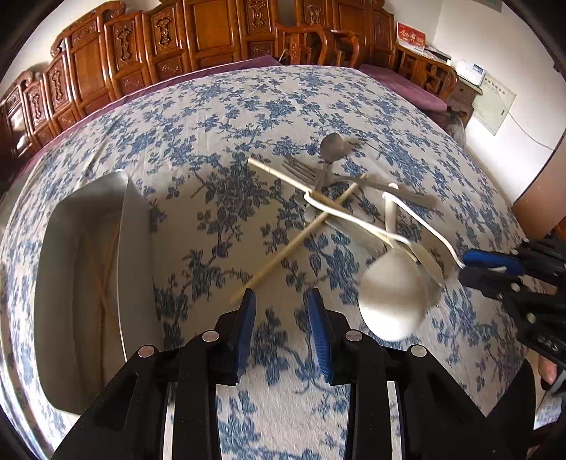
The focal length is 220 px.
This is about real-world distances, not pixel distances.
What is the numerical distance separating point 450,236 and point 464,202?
0.089 metres

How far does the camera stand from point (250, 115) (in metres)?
0.295

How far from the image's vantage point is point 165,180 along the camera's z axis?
0.221 metres

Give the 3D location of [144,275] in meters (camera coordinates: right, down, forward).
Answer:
(-0.110, 0.028, 0.148)

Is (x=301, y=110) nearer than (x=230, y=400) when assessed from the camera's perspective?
No

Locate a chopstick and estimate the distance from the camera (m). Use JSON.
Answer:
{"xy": [294, 241], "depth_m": 0.187}

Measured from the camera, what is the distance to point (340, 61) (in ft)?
2.051

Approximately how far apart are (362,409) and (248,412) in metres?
0.114

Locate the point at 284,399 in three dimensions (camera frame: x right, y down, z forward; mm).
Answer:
(1, 111, 123)

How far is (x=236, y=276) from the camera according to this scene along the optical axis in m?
0.169

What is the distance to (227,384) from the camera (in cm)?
6.7

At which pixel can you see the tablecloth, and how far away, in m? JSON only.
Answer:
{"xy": [212, 141], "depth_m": 0.258}

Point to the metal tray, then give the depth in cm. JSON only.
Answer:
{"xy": [134, 247], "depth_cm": 14.1}

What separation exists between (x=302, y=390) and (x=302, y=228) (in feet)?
0.442

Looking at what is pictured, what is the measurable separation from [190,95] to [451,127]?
1686mm

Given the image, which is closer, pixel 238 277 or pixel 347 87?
pixel 238 277

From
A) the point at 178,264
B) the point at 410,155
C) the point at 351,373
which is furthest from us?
the point at 410,155

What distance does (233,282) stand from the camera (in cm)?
16.6

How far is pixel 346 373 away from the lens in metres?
0.065

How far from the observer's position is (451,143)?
1.034 feet
